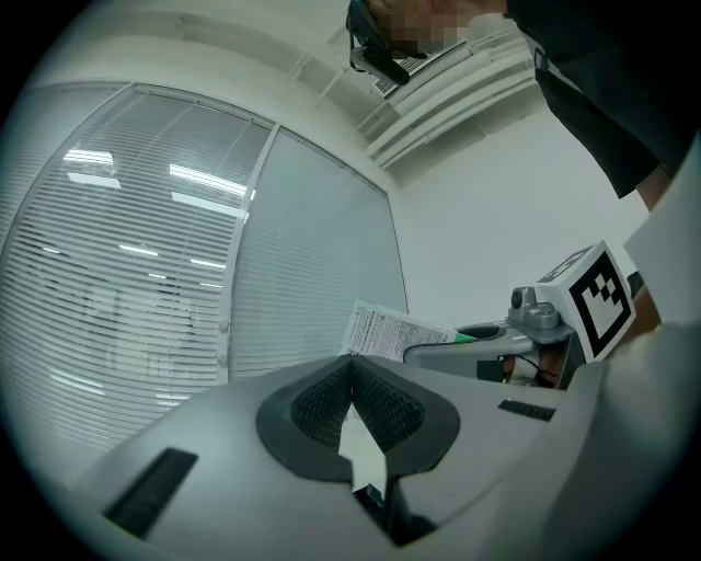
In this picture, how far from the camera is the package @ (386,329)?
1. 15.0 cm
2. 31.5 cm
1. 15.0 cm

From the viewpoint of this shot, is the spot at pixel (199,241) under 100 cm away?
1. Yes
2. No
1. Yes

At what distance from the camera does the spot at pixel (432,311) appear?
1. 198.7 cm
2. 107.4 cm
2. 107.4 cm

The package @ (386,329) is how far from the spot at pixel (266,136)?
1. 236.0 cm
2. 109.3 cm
2. 109.3 cm

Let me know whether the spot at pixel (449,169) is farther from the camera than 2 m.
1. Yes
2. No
2. No

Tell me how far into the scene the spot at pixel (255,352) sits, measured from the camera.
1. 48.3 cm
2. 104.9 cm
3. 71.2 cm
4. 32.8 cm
1. 48.3 cm

